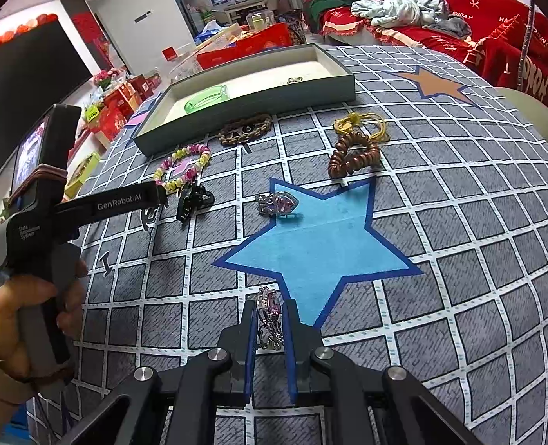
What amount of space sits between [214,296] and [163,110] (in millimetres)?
363

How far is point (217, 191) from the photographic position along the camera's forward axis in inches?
8.49

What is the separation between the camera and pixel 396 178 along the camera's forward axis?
0.177 m

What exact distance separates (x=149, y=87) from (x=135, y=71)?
5.765 ft

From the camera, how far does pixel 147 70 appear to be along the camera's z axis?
3490 mm

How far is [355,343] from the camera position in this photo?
11.8 cm

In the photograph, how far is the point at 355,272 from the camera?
5.63 inches

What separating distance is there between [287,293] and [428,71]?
0.441 m

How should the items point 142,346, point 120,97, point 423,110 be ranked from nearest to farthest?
point 142,346 → point 423,110 → point 120,97

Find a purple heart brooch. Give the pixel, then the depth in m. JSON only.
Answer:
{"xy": [280, 205], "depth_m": 0.176}

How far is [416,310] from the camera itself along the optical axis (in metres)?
0.119

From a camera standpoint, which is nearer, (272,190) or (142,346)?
(142,346)

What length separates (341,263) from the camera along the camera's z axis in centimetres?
14.9

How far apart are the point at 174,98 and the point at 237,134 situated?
0.840 ft

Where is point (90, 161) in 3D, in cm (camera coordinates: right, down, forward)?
(-140.9, -52.3, 143.0)

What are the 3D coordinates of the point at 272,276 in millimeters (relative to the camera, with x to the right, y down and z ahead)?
(-1, 35, 155)

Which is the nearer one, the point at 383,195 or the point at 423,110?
the point at 383,195

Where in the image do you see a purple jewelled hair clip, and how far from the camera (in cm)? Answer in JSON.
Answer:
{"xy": [268, 315], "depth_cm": 12.3}

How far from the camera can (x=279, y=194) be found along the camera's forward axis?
0.174 meters
